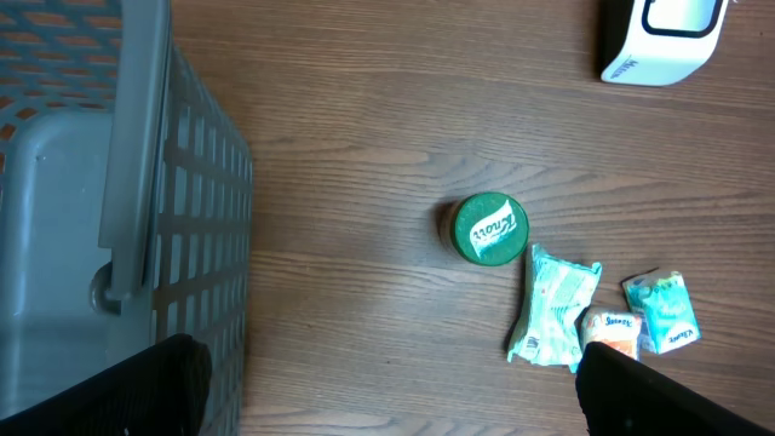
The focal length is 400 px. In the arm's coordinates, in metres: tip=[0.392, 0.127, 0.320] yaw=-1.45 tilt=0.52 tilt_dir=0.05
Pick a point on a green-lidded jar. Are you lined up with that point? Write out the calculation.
Green-lidded jar: pixel (486, 228)
Going straight down, the gripper lands at: (374, 269)
Gap right in the image: about 0.094 m
Gap up in the image: about 0.042 m
Image right, in the arm's axes = (cos(yaw), sin(yaw)) = (cos(-1.45), sin(-1.45)) = (0.121, -0.993)
Image up, in the arm's axes = (-sin(yaw), cos(yaw)) = (0.993, 0.121)
Move = gap right * image right + gap up * image up = 0.094 * (0.121, -0.993) + 0.042 * (0.993, 0.121) = (0.053, -0.088) m
New position = tip + move = (0.392, 0.127) + (0.053, -0.088) = (0.445, 0.039) m
Length of the move = sqrt(0.053^2 + (-0.088)^2) = 0.103 m
Lined up (within 0.02 m)? 0.103 >= 0.02, so no
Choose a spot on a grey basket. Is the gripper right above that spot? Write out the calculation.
Grey basket: pixel (127, 167)
Going straight down, the gripper lands at: (374, 269)
Gap right in the image: about -0.097 m
Gap up in the image: about 0.056 m
Image right, in the arm's axes = (cos(yaw), sin(yaw)) = (cos(-1.45), sin(-1.45)) = (0.121, -0.993)
Image up, in the arm's axes = (-sin(yaw), cos(yaw)) = (0.993, 0.121)
Move = gap right * image right + gap up * image up = -0.097 * (0.121, -0.993) + 0.056 * (0.993, 0.121) = (0.044, 0.103) m
New position = tip + move = (0.392, 0.127) + (0.044, 0.103) = (0.436, 0.230) m
Length of the move = sqrt(0.044^2 + 0.103^2) = 0.112 m
Lined up (within 0.02 m)? 0.112 >= 0.02, so no
